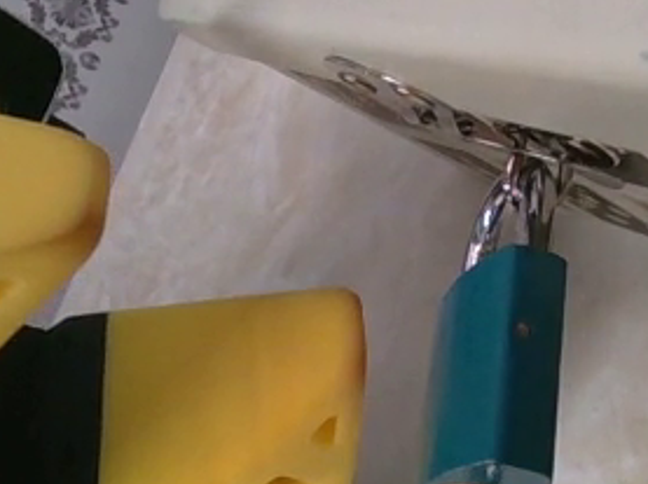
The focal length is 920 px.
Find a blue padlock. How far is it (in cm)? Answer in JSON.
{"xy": [494, 372], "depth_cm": 9.2}
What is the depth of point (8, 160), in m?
0.097
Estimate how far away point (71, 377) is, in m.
0.169
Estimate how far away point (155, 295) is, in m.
0.426
